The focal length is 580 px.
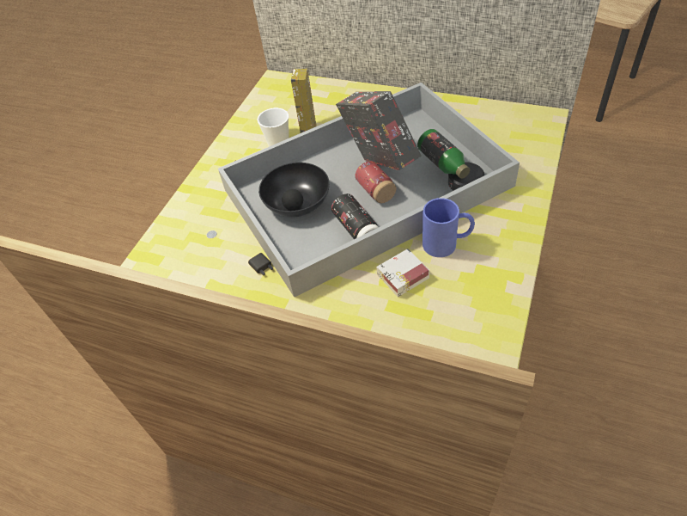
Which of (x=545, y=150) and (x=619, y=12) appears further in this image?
(x=619, y=12)

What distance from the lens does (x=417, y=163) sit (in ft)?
4.858

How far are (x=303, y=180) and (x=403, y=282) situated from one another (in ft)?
1.348

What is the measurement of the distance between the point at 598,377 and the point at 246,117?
4.319 ft

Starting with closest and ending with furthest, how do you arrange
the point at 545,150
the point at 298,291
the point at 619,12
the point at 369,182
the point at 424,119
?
the point at 298,291, the point at 369,182, the point at 545,150, the point at 424,119, the point at 619,12

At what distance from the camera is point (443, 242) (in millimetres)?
1246

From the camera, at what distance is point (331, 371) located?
3.021 feet

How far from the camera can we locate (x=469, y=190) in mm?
1317

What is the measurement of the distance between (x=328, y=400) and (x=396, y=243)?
43.3cm

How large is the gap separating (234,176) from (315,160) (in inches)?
8.51

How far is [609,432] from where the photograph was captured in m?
1.677

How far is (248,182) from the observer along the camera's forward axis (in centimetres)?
149.3

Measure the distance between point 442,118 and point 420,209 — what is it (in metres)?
0.385

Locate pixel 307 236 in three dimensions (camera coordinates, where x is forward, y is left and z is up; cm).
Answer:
(135.6, 8.5, 5.1)

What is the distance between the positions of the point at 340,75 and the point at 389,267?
79.0 centimetres

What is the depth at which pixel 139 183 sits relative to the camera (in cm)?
256.2

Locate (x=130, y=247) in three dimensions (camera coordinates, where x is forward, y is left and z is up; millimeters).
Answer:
(2319, 846, 43)

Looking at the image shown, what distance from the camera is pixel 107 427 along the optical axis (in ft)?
5.998

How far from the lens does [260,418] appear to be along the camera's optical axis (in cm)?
120.8

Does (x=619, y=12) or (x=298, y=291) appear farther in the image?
(x=619, y=12)

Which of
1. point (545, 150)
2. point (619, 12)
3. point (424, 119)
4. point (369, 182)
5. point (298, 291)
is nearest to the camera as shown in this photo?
point (298, 291)

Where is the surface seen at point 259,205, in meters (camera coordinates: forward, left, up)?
(1.437, 0.207, 0.130)

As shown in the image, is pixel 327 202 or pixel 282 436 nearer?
pixel 282 436
